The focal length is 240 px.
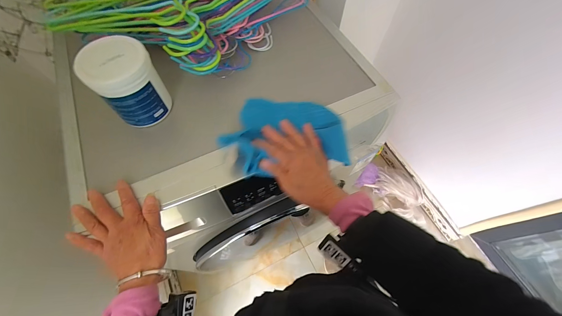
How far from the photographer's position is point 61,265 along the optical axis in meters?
0.52

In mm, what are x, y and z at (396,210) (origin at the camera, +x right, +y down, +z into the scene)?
(548, 251, 1162)

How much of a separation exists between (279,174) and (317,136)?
9.5 centimetres

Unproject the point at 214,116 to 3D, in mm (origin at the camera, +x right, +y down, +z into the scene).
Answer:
(-144, -90, 533)

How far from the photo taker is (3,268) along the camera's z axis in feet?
1.33

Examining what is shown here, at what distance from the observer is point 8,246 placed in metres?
0.41

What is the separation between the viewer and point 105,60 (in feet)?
1.15

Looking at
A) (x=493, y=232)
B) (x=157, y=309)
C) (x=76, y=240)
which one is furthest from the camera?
(x=493, y=232)

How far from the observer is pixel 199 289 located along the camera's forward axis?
1.01m

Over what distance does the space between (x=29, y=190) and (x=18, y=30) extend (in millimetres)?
396

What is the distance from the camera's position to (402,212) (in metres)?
1.16

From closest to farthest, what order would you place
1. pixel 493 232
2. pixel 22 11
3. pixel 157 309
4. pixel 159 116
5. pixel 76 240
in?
pixel 157 309, pixel 76 240, pixel 159 116, pixel 22 11, pixel 493 232

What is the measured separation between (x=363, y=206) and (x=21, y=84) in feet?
2.86

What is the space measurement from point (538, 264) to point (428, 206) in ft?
1.46

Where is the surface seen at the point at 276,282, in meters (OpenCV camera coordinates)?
(-0.020, 0.538, 1.056)

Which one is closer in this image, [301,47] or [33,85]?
[301,47]

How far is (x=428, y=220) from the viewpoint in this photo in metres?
1.14

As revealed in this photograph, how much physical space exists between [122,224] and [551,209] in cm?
120.0

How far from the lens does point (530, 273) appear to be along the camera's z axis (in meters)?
1.02

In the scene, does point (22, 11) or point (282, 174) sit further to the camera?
point (22, 11)

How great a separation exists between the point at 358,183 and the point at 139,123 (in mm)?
965

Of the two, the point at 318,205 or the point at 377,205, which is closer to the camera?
the point at 318,205

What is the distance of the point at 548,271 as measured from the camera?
0.99m
